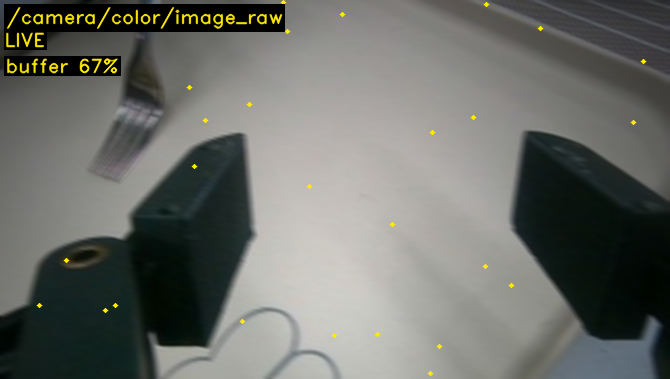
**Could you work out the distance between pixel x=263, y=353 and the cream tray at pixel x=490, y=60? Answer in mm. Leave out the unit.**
157

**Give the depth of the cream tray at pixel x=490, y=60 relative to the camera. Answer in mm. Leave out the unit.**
200

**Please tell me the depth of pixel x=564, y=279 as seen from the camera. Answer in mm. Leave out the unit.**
89

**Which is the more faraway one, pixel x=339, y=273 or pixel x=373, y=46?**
pixel x=373, y=46

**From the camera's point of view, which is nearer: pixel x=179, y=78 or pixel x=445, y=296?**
pixel x=445, y=296

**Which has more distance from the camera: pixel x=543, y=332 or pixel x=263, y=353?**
pixel x=263, y=353

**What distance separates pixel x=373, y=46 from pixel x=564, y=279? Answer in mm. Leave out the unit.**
167

